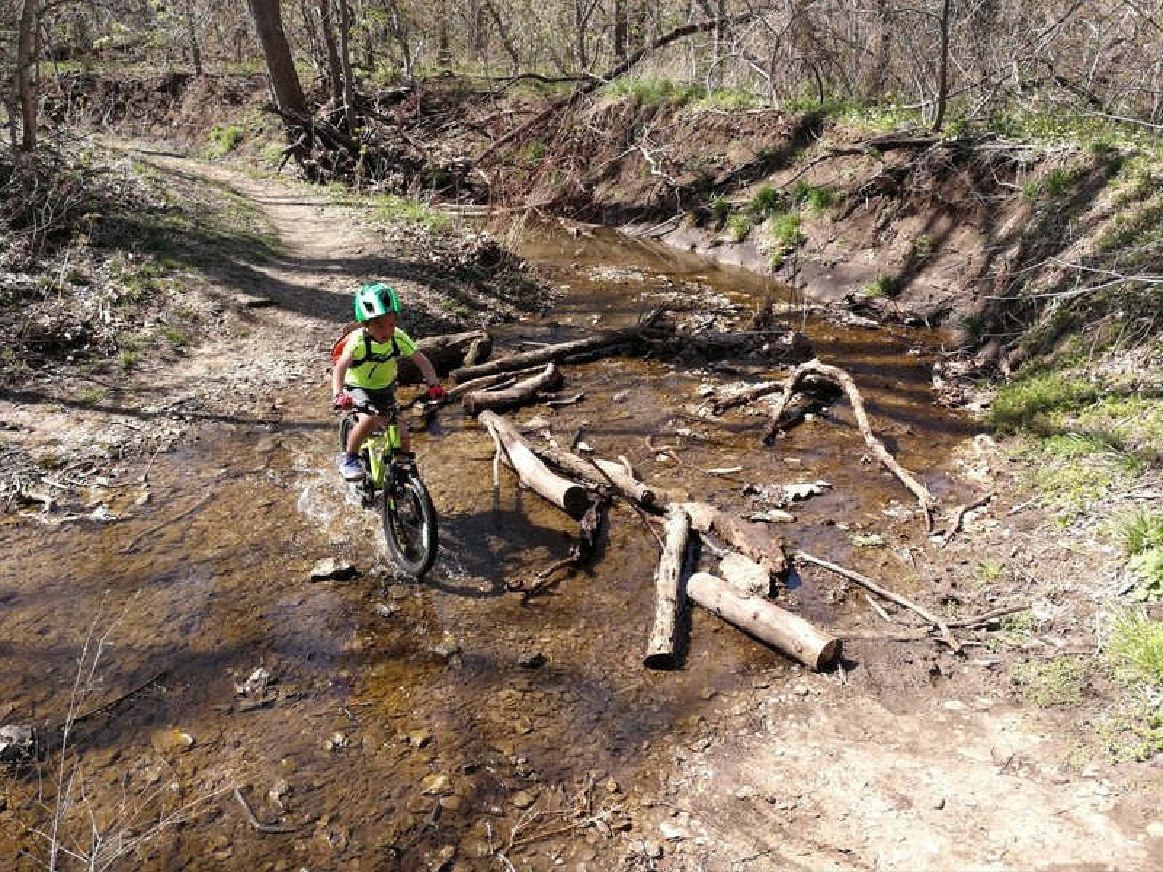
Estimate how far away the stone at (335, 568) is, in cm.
625.0
